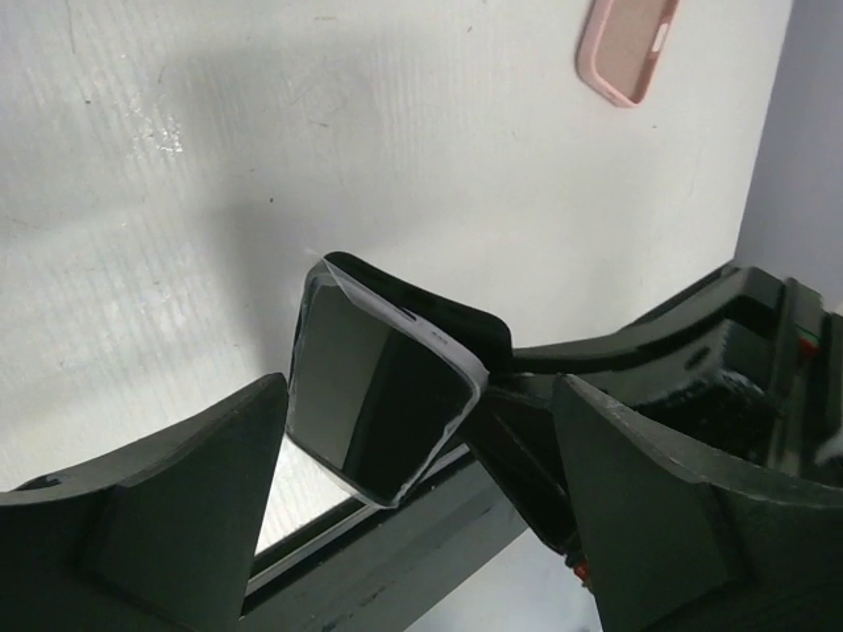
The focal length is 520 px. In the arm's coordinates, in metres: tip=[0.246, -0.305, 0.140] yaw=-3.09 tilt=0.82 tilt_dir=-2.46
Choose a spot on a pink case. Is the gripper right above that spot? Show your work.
Pink case: pixel (622, 45)
Spot straight below the gripper: (334, 330)
Offset right in the image ≈ 0.272 m
Offset up in the image ≈ 0.100 m
Image right, in the arm's axes = (cos(yaw), sin(yaw)) = (cos(-3.09), sin(-3.09)) = (-0.999, -0.052)
Image up, in the arm's axes = (-sin(yaw), cos(yaw)) = (0.052, -0.999)
Move = offset right × image right + offset up × image up = 0.272 × (-0.999, -0.052) + 0.100 × (0.052, -0.999) = (-0.267, -0.114) m
Goal = tip + move = (0.246, -0.305) + (-0.267, -0.114) = (-0.021, -0.419) m
Distance to move = √((-0.267)² + (-0.114)²) = 0.290 m
Lined up (within 0.02 m)? 0.290 ≥ 0.02, so no
